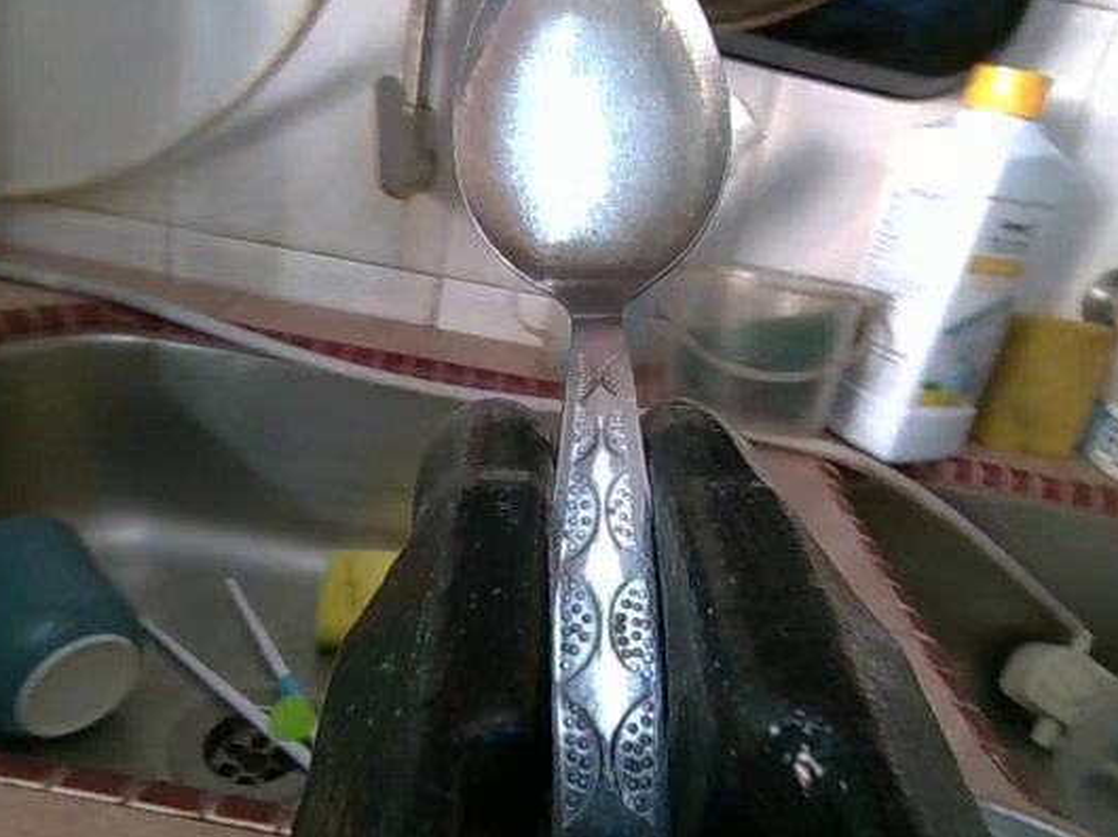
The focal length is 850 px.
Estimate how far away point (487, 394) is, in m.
0.50
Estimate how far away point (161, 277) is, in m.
0.57
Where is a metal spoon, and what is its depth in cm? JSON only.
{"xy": [590, 127], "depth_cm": 11.5}
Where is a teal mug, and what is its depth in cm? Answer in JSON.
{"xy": [26, 647], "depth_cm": 37.8}
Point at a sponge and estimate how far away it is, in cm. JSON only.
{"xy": [356, 573], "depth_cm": 51.4}
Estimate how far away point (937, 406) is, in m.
0.48
